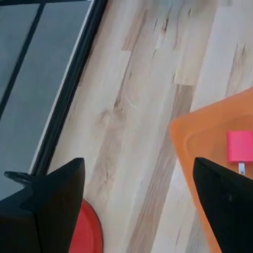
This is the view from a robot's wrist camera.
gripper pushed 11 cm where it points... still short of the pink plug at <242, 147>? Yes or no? yes
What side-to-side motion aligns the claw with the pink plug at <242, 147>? right by 13.9 cm
